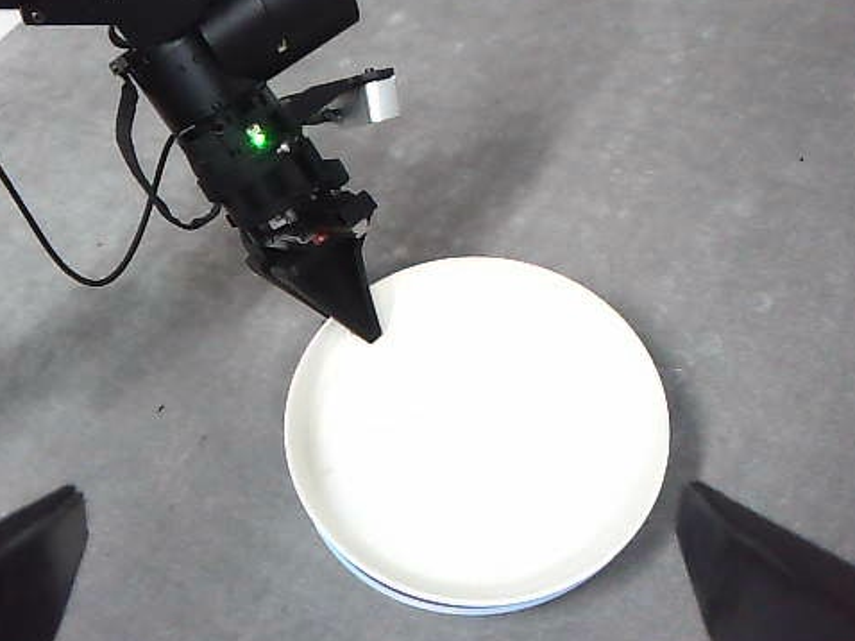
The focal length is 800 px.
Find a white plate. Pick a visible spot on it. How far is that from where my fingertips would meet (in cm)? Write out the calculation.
Where the fingertips would meet: pixel (387, 509), depth ≈ 12.3 cm
White plate: pixel (480, 452), depth ≈ 45.0 cm
Ahead = object depth - fingertip depth = 45.0 - 12.3 = 32.7 cm
Right of the fingertips ≈ 5.4 cm
Down from the fingertips ≈ 4.6 cm
Straight-line distance = sqrt(ahead^2 + right^2 + down^2) = sqrt(32.7^2 + 5.4^2 + 4.6^2) = 33.5 cm
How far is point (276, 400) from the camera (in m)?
0.512
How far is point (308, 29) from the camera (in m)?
0.382
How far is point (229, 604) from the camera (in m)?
0.442
